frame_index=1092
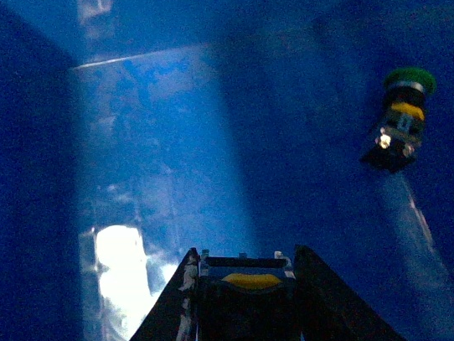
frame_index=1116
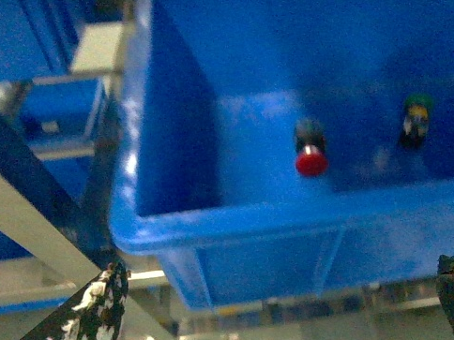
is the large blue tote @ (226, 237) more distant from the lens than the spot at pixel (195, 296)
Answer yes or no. no
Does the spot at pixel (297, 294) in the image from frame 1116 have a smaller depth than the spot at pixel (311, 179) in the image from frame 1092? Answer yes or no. no
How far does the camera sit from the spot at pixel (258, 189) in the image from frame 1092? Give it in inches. roughly 10.6 inches
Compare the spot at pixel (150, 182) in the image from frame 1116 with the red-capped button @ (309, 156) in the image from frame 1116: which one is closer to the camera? the spot at pixel (150, 182) in the image from frame 1116
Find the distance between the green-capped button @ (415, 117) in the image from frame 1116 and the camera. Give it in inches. roughly 18.6 inches
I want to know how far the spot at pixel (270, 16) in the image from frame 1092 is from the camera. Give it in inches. roughly 12.2 inches
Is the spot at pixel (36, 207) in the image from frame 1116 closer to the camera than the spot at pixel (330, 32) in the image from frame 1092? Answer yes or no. yes
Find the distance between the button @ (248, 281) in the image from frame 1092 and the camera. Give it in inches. roughly 3.3 inches
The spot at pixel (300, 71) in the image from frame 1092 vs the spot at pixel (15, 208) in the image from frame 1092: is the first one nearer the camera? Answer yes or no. no
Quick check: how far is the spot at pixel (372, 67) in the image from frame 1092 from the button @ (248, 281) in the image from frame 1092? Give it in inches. roughly 11.2 inches
